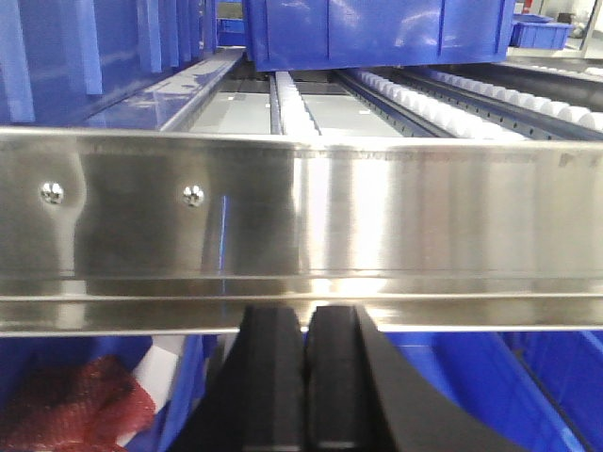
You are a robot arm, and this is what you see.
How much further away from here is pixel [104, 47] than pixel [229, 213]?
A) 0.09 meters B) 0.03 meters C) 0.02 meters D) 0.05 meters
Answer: A
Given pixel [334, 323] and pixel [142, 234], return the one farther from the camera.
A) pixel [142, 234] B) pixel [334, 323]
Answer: A
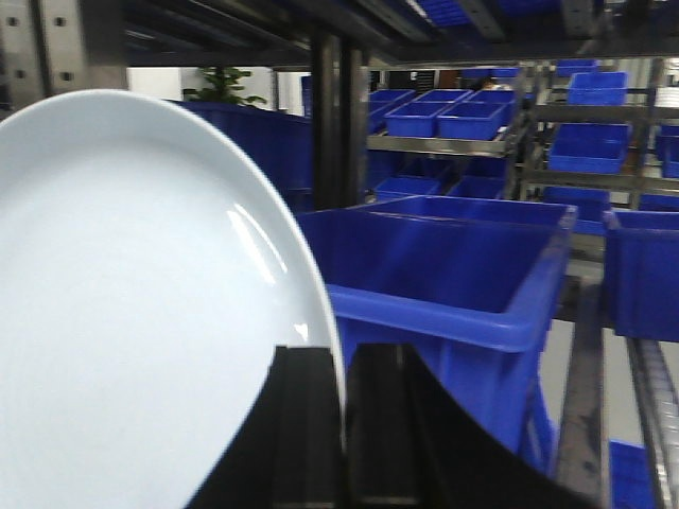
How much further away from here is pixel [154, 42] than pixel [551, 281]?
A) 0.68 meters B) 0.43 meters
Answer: A
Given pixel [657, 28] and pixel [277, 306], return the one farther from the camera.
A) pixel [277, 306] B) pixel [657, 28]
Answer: B
